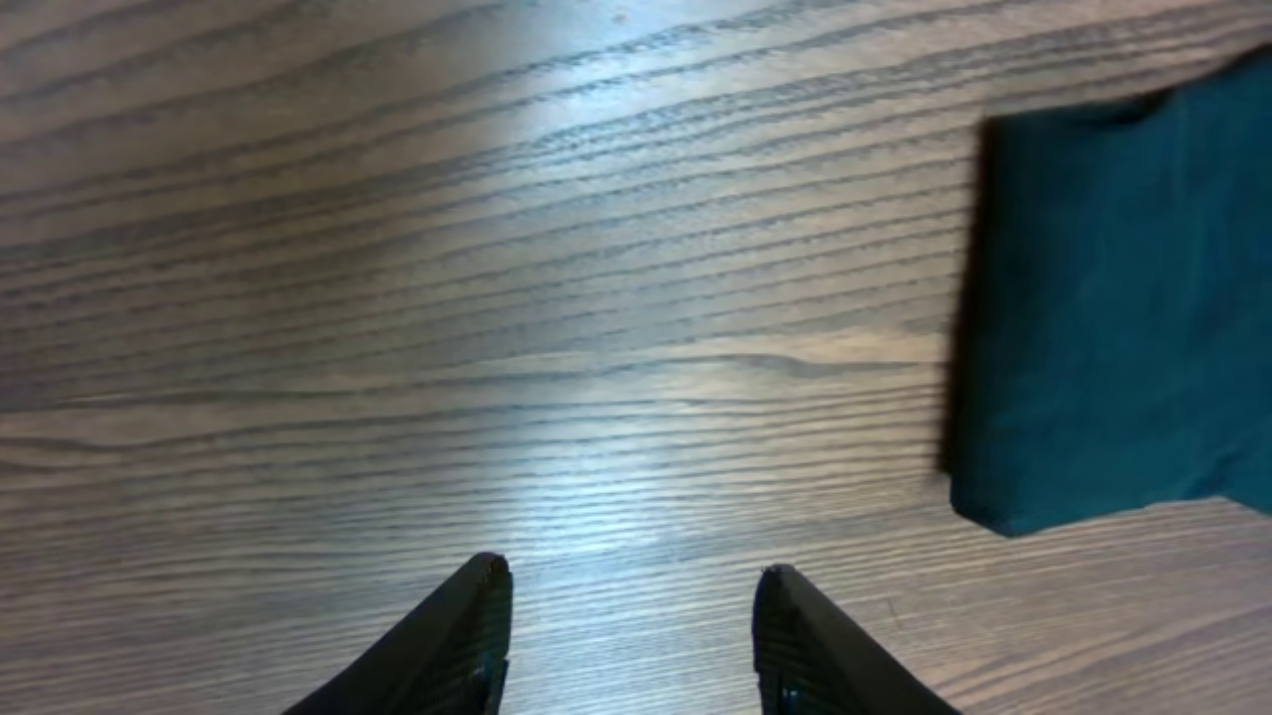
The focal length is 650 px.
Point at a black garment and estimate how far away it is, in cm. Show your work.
Position in the image: (1123, 298)
Opposite edges: (1106, 106), (1106, 513)
Apparent span = 513 - 106 = 407 px
Real span ≈ 13.6 cm
Distance from the camera = focal length × real span / apparent span = 650 × 13.6 / 407 = 21.7 cm
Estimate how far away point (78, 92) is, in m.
0.140
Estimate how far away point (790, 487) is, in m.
0.223
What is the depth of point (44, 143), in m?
0.142
